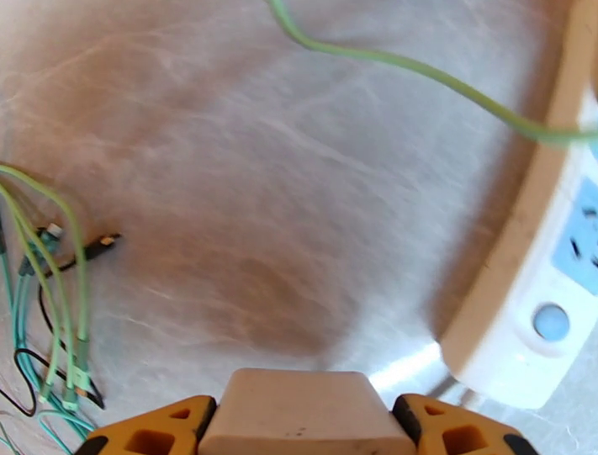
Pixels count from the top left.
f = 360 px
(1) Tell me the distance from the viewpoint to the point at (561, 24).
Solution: The camera is 10.2 centimeters from the point at (561, 24).
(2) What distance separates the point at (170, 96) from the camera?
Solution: 13.1 centimeters or so.
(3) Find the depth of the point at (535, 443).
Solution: 13.3 centimeters from the camera.
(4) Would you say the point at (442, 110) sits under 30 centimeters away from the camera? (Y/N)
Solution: Y
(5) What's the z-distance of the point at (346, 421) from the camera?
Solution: 6.8 centimeters.
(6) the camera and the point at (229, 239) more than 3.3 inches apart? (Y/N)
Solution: Y
